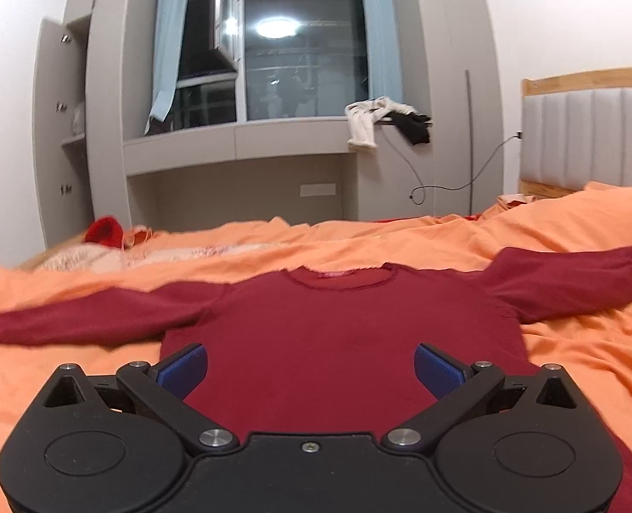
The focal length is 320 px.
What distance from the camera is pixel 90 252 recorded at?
0.821 m

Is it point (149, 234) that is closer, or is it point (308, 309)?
point (308, 309)

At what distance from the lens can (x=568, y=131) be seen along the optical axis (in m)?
0.963

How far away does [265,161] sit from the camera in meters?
2.226

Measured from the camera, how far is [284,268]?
1.865 feet

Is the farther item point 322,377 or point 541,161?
point 541,161

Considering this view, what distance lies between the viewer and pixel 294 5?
6.788 ft

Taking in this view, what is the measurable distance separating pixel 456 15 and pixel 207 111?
196.5cm

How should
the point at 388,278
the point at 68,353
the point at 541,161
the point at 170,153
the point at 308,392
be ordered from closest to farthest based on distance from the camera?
the point at 308,392 < the point at 68,353 < the point at 388,278 < the point at 541,161 < the point at 170,153

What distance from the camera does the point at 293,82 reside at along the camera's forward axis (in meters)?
2.307

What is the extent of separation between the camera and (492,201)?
1.873 m

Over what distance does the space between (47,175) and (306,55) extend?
6.948 feet

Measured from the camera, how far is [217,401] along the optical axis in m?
0.252

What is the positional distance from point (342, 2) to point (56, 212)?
2.715m

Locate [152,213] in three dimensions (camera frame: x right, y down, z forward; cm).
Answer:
(-114.5, -30.9, 204.6)

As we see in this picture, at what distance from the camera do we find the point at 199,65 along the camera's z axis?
2.041 meters

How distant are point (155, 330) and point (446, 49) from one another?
2110mm

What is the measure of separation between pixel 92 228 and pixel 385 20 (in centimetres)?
231.5

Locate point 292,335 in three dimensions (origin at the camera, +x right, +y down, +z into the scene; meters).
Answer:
(-0.026, 0.089, 0.353)

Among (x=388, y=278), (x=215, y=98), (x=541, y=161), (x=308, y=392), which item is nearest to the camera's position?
(x=308, y=392)

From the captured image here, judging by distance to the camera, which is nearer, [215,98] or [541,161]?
[541,161]

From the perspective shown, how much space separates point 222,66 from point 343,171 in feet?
4.149

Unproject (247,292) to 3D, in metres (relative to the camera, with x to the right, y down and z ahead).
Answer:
(-0.100, 0.053, 0.464)
